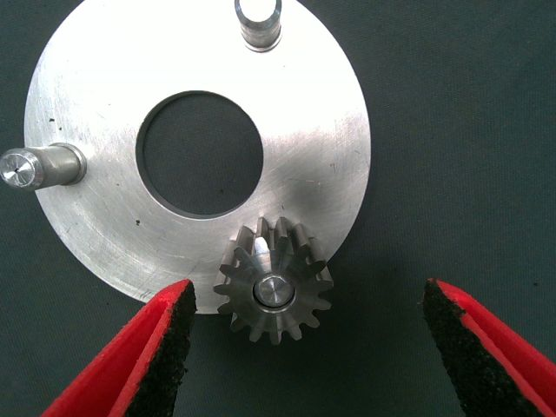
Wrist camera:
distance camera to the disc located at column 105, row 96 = 127mm
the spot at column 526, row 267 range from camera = 154mm
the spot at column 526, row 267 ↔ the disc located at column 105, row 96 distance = 197mm
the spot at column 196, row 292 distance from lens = 145mm
